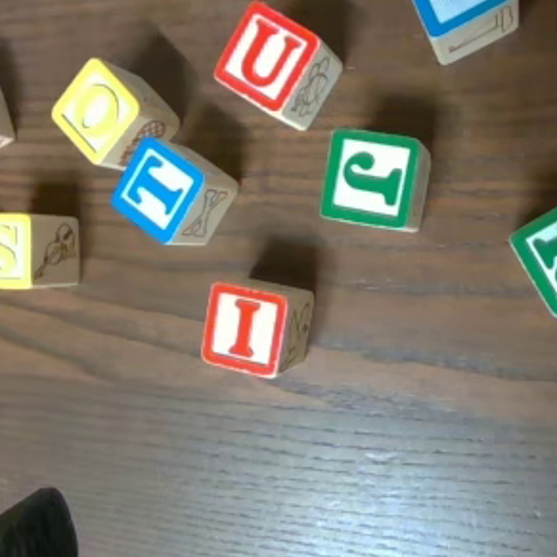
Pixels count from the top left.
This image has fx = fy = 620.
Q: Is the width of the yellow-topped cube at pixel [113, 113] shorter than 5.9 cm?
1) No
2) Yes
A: 2) Yes
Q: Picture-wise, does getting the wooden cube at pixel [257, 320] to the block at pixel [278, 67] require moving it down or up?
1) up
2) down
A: 1) up
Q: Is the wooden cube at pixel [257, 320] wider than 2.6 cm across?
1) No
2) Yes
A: 2) Yes
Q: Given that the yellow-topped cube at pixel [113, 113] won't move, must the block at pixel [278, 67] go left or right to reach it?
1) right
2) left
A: 2) left
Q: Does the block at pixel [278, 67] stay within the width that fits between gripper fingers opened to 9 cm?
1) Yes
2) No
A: 1) Yes
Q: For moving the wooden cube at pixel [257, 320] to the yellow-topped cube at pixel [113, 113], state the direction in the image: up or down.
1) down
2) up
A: 2) up
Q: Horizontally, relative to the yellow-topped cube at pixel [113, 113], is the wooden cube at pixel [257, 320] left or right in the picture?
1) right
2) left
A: 1) right
